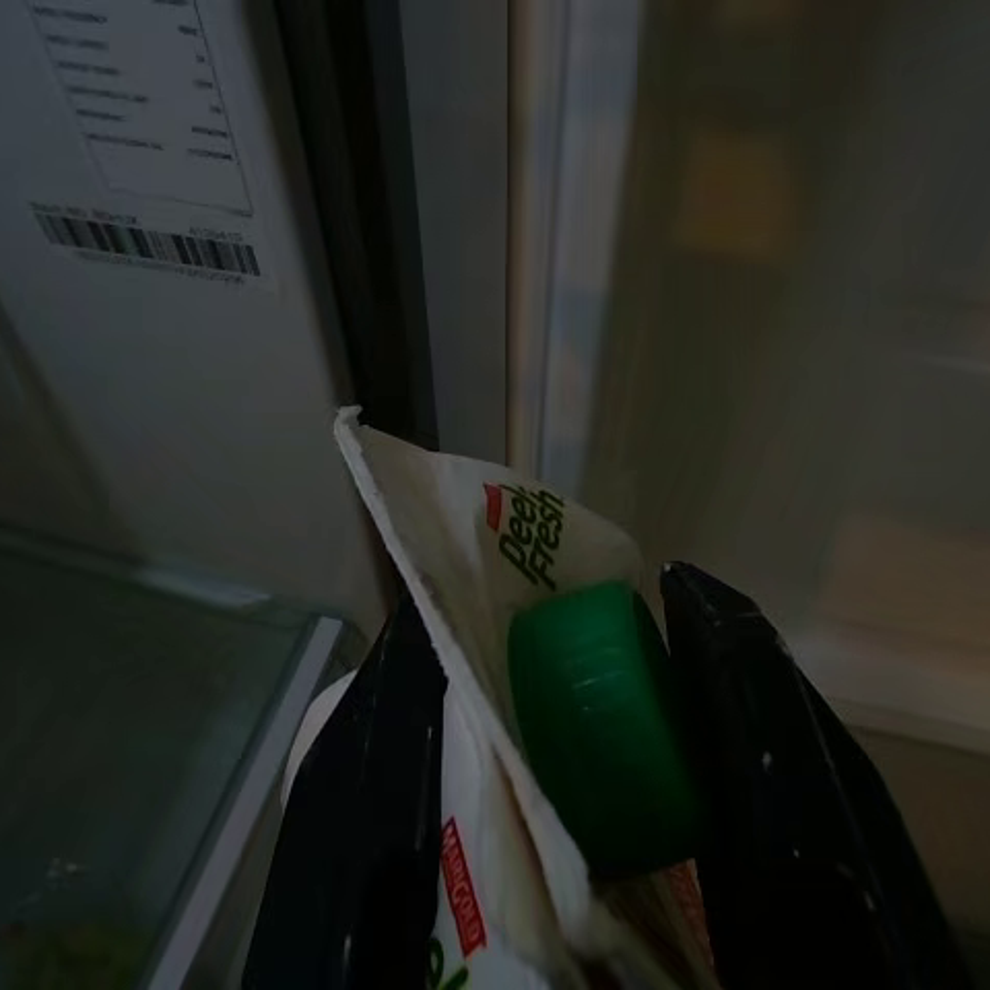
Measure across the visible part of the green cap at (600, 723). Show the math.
Real size ≈ 2.8 cm
Opposite edges: (565, 593), (641, 874)
Size in the image = √((641 - 565)² + (874 - 593)²) = 291 px
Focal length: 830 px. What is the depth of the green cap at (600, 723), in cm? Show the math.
Distance from the camera = focal length · real size / size in the image = 830 · 2.8 / 291 = 8.0 cm
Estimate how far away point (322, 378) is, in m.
0.324
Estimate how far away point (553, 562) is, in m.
0.103
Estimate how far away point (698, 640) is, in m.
0.083
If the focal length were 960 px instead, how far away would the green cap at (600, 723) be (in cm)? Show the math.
Distance from the camera = focal length · real size / size in the image = 960 · 2.8 / 291 = 9.2 cm
